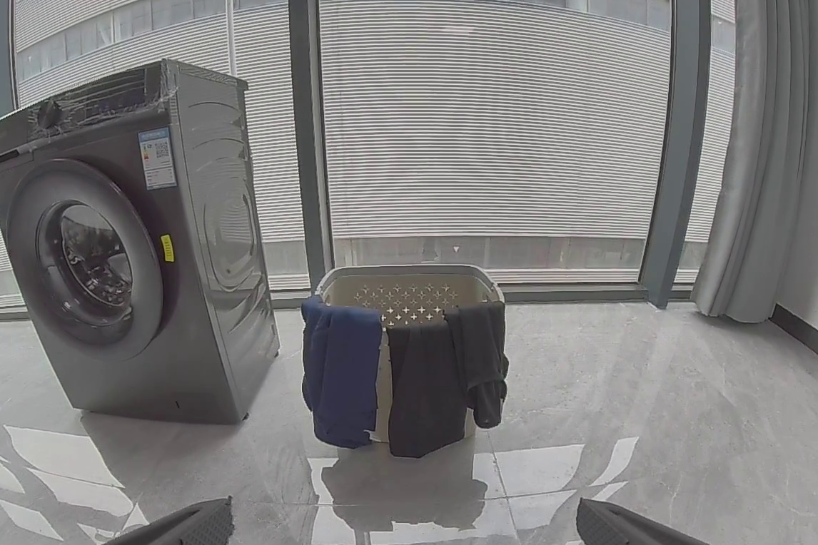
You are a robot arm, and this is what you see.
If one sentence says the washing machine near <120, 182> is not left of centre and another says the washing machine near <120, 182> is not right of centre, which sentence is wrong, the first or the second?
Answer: the first
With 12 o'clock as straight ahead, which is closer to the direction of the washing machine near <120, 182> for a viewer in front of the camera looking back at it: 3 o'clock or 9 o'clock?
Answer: 3 o'clock
